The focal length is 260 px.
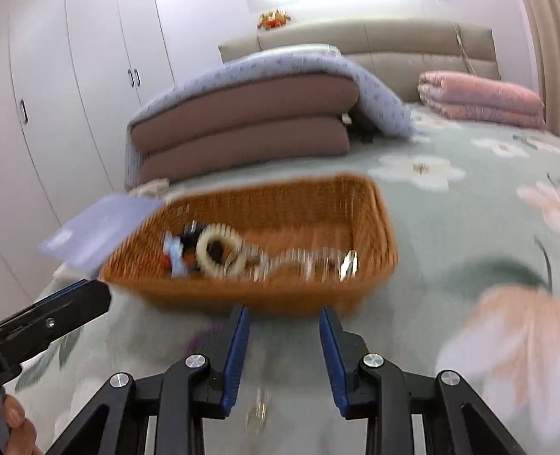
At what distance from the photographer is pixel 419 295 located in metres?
0.204

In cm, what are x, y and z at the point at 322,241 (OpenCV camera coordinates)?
(4.8, 1.6, 28.9)

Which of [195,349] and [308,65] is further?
[308,65]

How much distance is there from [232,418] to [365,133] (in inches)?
32.70

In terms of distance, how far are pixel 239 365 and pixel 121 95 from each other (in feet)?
5.898

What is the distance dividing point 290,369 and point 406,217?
242 mm

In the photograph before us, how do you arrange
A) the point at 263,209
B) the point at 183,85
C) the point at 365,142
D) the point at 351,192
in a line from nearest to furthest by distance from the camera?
the point at 351,192
the point at 263,209
the point at 183,85
the point at 365,142

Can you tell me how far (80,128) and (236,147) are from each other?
1.093 meters

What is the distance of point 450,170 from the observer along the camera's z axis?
1.389 ft

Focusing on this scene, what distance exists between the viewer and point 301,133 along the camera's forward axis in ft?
1.935

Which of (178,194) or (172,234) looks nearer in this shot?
(172,234)

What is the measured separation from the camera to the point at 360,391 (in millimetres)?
65

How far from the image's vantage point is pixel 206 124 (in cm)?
61.6

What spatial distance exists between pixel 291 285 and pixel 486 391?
16.3 cm

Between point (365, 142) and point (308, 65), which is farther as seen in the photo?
point (365, 142)

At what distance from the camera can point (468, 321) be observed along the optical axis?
16.3 centimetres

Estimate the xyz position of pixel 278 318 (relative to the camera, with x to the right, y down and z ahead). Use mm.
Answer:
(-2, 80, 221)

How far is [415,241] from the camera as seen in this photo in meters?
0.270

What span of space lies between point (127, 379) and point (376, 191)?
10.00 inches

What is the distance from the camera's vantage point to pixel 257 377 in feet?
0.567

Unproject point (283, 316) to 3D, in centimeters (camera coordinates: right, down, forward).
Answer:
(0.3, 7.8, 21.8)

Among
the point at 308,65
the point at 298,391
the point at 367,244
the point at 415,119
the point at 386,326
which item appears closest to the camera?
the point at 298,391

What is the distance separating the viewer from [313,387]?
0.157m
